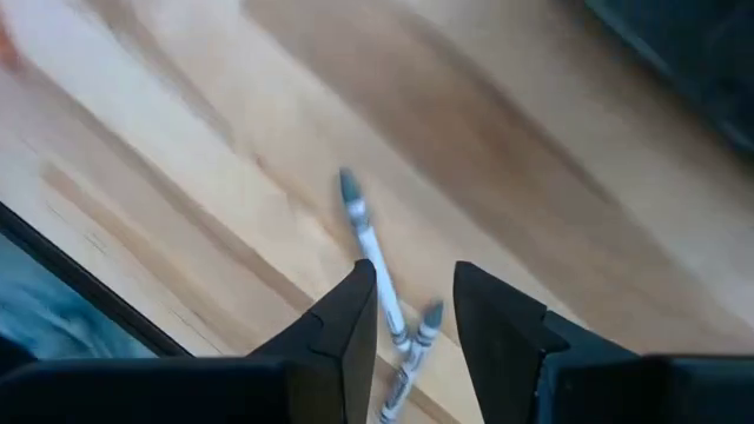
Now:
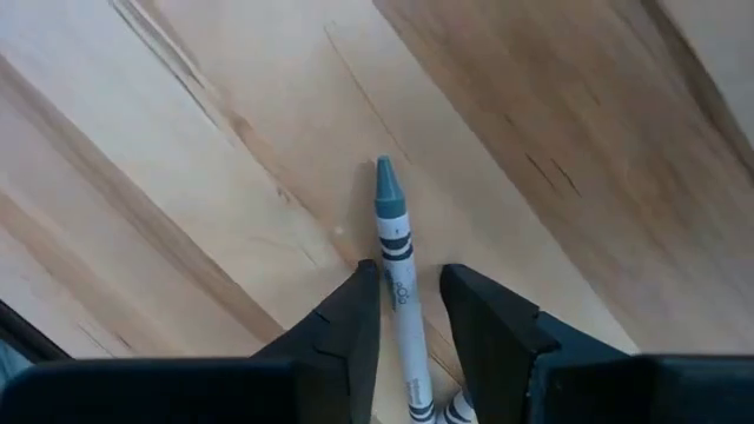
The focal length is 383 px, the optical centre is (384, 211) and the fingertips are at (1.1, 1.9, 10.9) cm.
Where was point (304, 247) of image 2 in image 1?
[309, 234]
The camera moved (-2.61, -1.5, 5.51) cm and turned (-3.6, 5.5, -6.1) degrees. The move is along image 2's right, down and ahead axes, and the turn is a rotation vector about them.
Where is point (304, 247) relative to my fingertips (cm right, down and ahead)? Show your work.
Same point in image 1: (309, 234)
Lens distortion: small
Without the rotation = (309, 234) rotated by (3.6, -5.5, 6.1) degrees = (269, 200)
Parallax in y = 200 - 247 = -47 px
Pixels from centre = 200 - 211 = -11 px
Depth = (focal length × move down - pixels from centre × move ahead) / parallax = (383 × (-1.5) - (-11) × 5.51) / (-47) = (-574.5 - (-60.61)) / (-47) = -513.89 / (-47) = 10.9 cm
Right of the camera = (x - centre x) × depth / focal length = (304 - 384) × 10.9 / 383 = -2.3 cm
Down from the camera = (y - centre y) × depth / focal length = (247 - 211) × 10.9 / 383 = 1.0 cm
From the fingertips = (right, down, depth) - fingertips = (-2.3, 1.0, 10.9) - (1.1, 1.9, 10.9) = (-3.4, -0.9, 0.0) cm
Between the fingers? maybe
